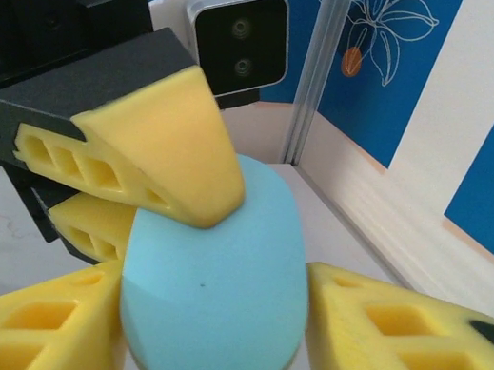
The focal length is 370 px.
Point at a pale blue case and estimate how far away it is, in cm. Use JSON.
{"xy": [213, 300], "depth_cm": 7.3}
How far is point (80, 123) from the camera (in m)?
0.081
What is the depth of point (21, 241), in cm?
52.4
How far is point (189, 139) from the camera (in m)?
0.086
